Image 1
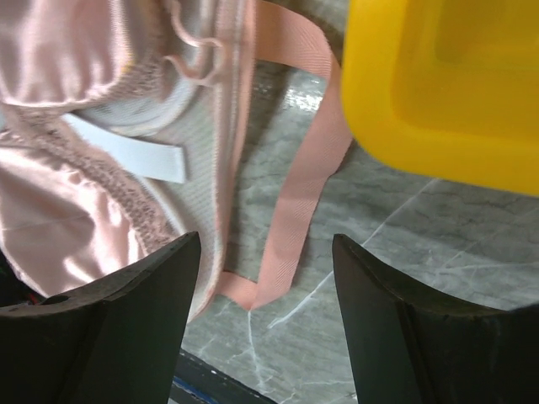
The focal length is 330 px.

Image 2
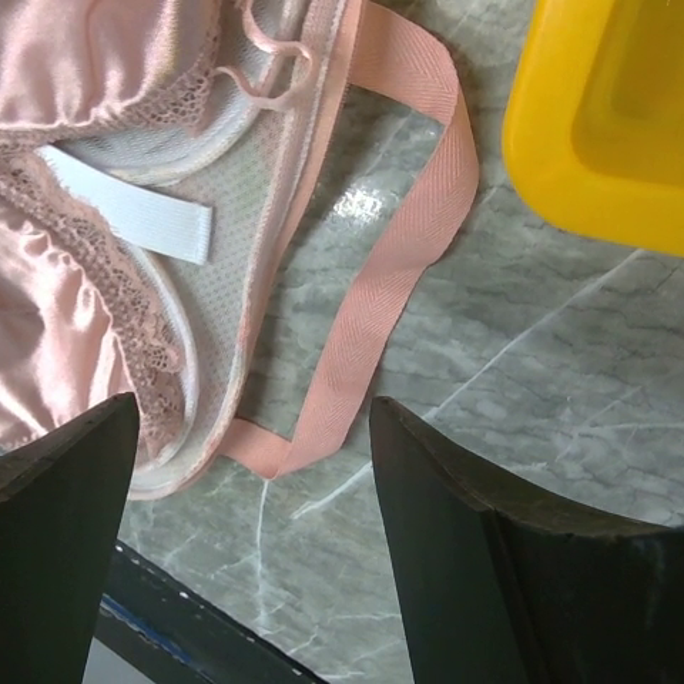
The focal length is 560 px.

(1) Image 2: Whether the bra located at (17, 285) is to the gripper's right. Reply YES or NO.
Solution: NO.
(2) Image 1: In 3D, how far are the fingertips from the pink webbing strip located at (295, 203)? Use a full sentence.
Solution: The gap from the gripper tips to the pink webbing strip located at (295, 203) is around 3.8 cm.
